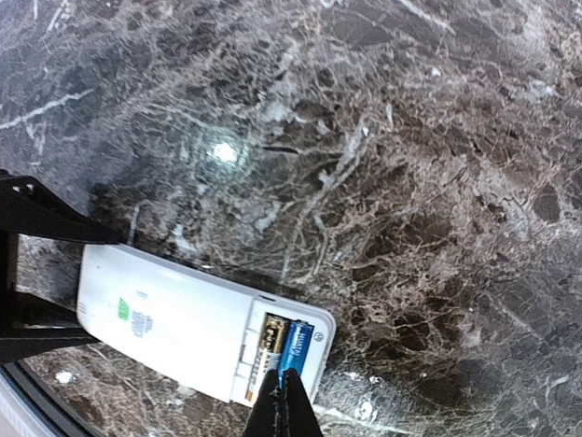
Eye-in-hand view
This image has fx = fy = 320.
estimated depth of the surface at x=408, y=60 (cm):
12.9
depth to the surface at x=289, y=266 (cm):
14.1
relative depth the surface at x=209, y=92 wrt the surface at x=485, y=339 (cm):
3.6
the surface at x=65, y=211 depth value (cm):
14.8
distance camera to the surface at x=360, y=25 (cm):
13.5
estimated depth of the surface at x=398, y=395 (cm):
12.7
